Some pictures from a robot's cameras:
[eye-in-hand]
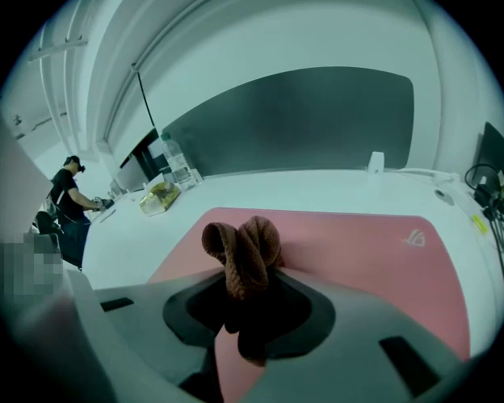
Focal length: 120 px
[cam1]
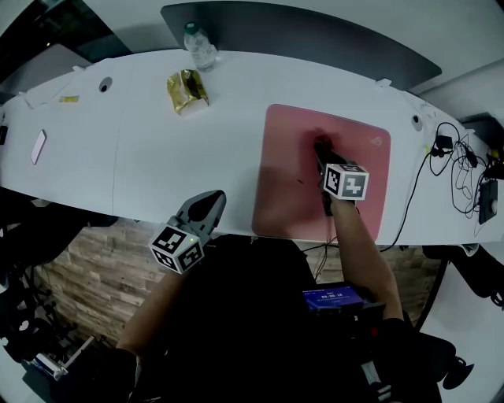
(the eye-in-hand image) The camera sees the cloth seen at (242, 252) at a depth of 8.9cm.
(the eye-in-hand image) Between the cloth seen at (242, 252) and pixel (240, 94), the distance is 34.6cm.
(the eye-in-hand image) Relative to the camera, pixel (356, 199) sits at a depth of 18.6cm.
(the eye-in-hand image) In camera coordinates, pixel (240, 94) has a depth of 24.7cm.
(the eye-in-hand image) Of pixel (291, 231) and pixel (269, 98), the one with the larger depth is pixel (269, 98).
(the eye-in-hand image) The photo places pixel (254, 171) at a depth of 38.4cm.
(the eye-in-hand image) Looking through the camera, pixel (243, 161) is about 37.0cm away.
